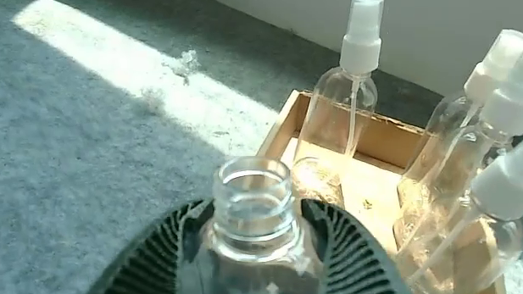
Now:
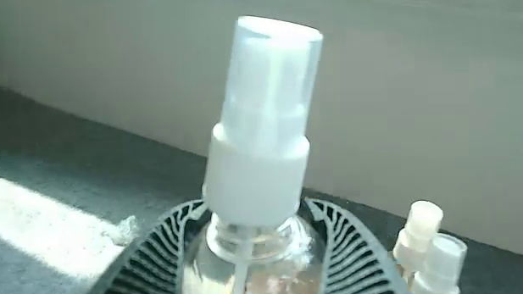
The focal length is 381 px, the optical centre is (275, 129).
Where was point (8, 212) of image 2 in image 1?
[75, 32]
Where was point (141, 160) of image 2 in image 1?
[200, 13]
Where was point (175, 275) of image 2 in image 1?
on the gripper
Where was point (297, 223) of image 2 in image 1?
on the gripper
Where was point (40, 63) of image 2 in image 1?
out of view
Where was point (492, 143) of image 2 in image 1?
out of view
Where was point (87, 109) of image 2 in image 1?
out of view
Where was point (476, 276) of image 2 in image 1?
hidden
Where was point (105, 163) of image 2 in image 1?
[165, 9]
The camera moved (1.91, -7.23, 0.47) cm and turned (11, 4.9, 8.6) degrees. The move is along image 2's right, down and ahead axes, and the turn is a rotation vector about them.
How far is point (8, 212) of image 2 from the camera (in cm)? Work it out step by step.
Match in image 1: (75, 32)
Lens distortion: small
With the camera's turn undone = (75, 32) rotated by (-11, -4.9, -8.6) degrees = (29, 138)
Disparity in y = 138 - 212 = -74 px
Pixels from centre = 138 - 129 = 9 px
Depth = (focal length · move down - pixels from centre · move ahead) / disparity = (381 · (-7.23) - 9 · 0.47) / (-74) = (-2754.63 - 4.23) / (-74) = -2758.86 / (-74) = 37.3 cm
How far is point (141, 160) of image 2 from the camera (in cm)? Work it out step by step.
Match in image 1: (200, 13)
Lens distortion: small
With the camera's turn undone = (200, 13) rotated by (-11, -4.9, -8.6) degrees = (158, 102)
Disparity in y = 102 - 160 = -58 px
Pixels from centre = 102 - 129 = -27 px
Depth = (focal length · move down - pixels from centre · move ahead) / disparity = (381 · (-7.23) - (-27) · 0.47) / (-58) = (-2754.63 - (-12.69)) / (-58) = -2741.94 / (-58) = 47.3 cm
